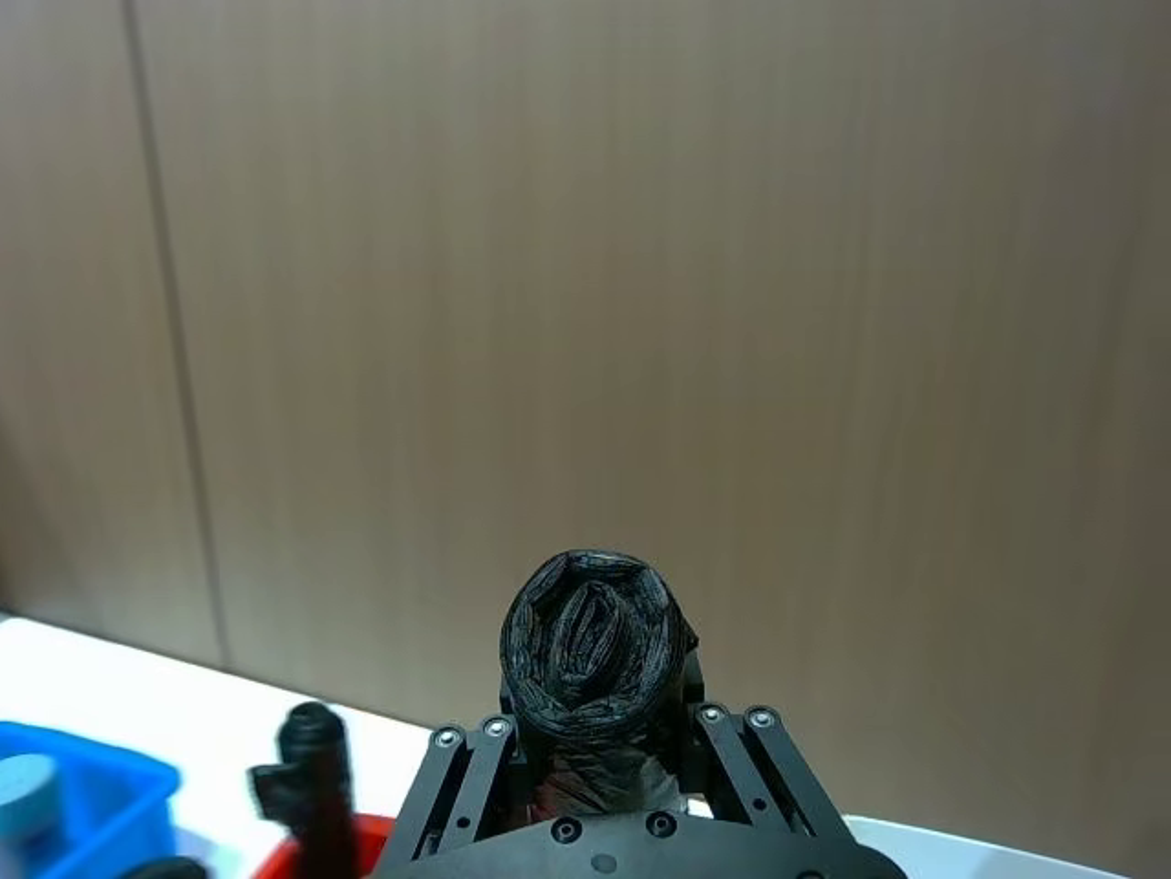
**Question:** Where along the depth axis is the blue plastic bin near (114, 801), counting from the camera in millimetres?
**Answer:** Approximately 493 mm.

